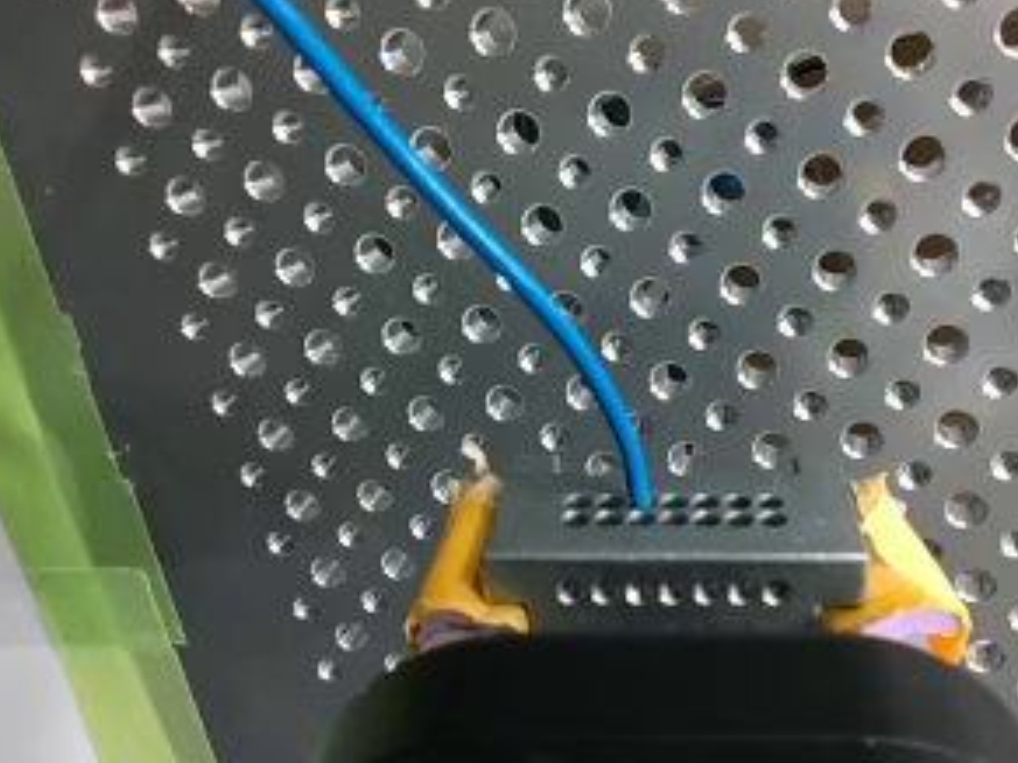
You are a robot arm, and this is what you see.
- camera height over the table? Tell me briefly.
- The camera is 0.215 m above the table.
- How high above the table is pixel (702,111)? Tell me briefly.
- Pixel (702,111) is 0.000 m above the table.
